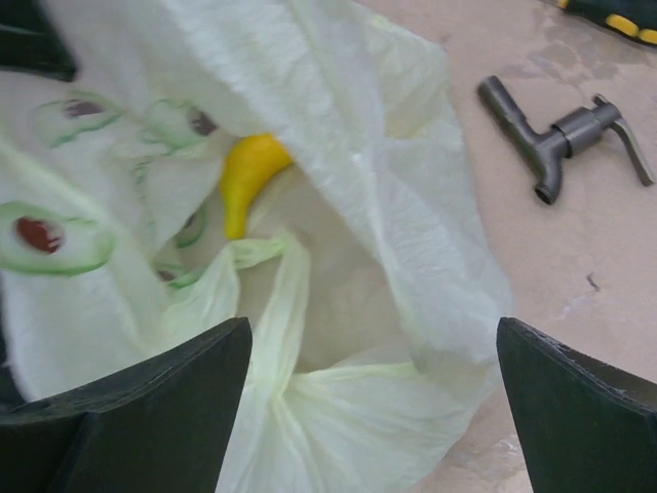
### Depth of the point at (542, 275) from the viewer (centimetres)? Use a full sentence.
The point at (542, 275) appears at a camera distance of 29.9 centimetres.

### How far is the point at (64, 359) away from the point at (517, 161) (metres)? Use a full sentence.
Between the point at (64, 359) and the point at (517, 161), the distance is 0.316 metres.

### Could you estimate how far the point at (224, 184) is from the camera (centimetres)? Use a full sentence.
The estimated depth of the point at (224, 184) from the camera is 33.4 centimetres.

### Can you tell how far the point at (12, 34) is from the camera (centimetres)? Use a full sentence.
Along the camera's viewing axis, the point at (12, 34) is 24.9 centimetres out.

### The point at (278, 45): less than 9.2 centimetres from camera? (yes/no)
No.

